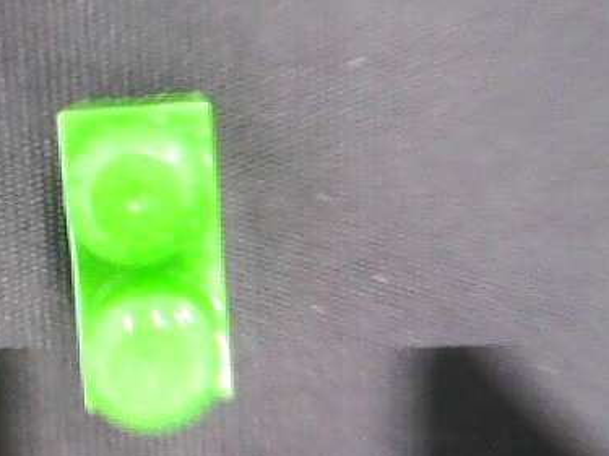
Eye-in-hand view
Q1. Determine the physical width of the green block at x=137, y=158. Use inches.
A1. Around 1.2in.

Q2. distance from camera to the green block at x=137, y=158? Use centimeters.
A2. Around 15.1cm.

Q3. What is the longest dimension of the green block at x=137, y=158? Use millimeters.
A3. Around 66mm.

